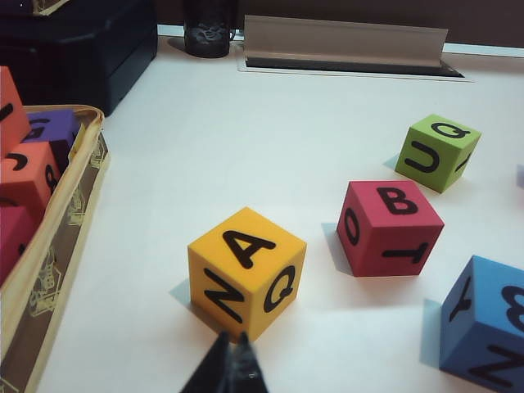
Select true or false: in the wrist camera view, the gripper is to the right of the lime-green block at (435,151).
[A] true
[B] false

[B]

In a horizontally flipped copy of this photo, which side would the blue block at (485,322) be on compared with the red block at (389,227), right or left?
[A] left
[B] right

[A]

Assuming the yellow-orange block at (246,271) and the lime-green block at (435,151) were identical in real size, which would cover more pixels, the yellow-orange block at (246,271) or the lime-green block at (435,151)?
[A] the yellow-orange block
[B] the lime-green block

[A]

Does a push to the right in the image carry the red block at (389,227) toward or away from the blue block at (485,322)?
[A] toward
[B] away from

[A]

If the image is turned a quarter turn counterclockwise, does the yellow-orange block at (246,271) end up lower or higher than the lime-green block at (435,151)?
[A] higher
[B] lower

[B]

